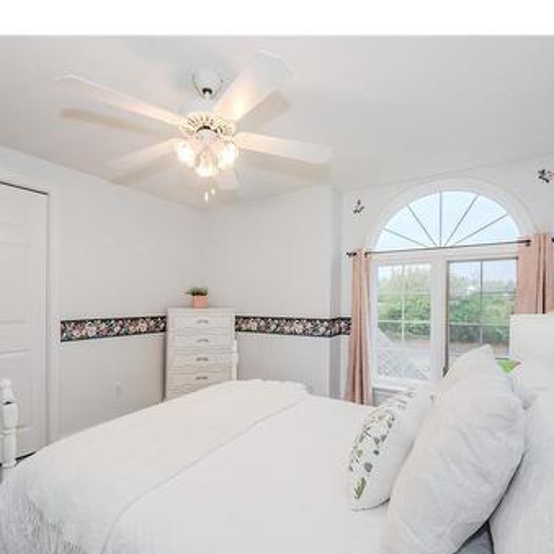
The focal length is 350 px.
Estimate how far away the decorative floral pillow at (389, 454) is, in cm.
106.2
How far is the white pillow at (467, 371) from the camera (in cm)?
142.0
